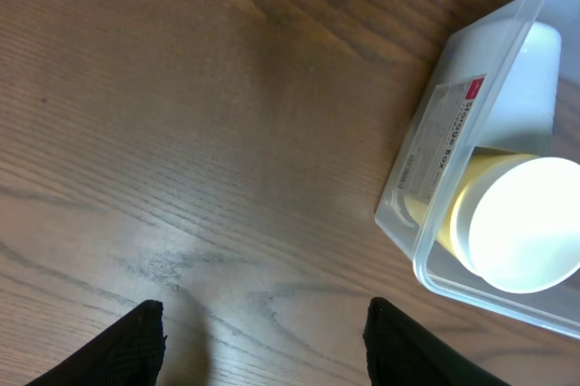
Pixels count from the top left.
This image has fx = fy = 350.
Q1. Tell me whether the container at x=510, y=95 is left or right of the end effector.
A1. right

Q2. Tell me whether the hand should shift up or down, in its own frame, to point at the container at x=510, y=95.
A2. up

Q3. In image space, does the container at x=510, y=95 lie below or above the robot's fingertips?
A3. above

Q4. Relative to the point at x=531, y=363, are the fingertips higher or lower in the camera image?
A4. higher

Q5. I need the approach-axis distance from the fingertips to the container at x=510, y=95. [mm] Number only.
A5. 141

